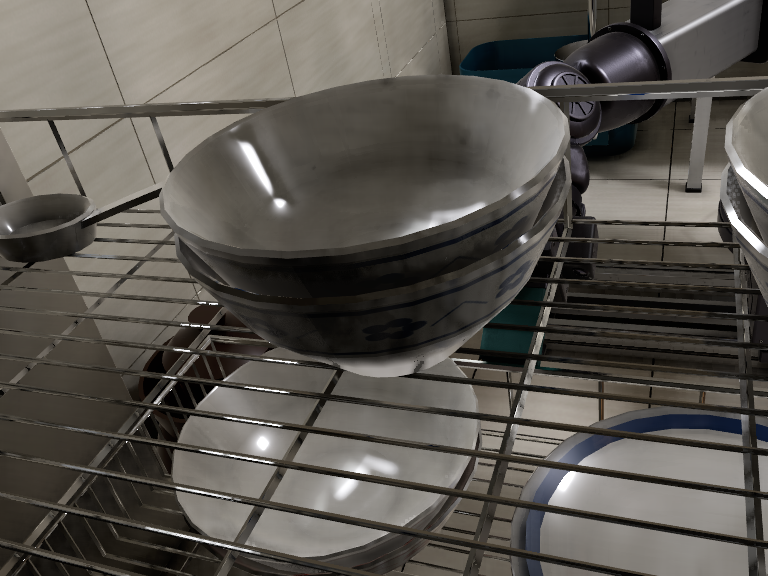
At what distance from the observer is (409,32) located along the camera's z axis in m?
1.96

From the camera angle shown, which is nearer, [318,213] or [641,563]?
[318,213]

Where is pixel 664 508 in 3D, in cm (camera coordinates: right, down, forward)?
(15.2, 11.9, 39.4)

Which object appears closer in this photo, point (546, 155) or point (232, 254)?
point (232, 254)

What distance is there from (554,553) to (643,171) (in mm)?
1623

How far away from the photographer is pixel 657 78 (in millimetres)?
569

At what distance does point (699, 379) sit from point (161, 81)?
0.97 m

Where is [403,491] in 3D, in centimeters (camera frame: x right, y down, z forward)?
(1.2, 12.3, 44.1)

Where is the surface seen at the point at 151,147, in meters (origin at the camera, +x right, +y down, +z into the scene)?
(-0.331, -0.200, 1.034)

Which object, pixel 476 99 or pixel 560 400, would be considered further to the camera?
pixel 560 400

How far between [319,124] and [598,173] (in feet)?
5.67

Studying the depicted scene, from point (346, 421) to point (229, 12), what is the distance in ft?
3.00

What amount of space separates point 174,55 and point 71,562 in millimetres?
1001

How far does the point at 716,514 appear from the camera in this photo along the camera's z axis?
0.39 m

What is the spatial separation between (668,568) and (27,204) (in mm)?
364

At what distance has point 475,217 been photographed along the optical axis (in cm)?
16.2

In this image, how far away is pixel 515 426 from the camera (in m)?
0.20

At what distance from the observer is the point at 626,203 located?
67.65 inches

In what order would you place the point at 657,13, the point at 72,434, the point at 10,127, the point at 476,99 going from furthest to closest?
the point at 10,127 → the point at 657,13 → the point at 72,434 → the point at 476,99

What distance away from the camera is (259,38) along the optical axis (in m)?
1.28

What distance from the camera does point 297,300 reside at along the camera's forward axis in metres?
0.17

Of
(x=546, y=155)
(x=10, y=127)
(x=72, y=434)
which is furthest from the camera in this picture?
(x=10, y=127)

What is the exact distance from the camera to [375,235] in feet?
0.80
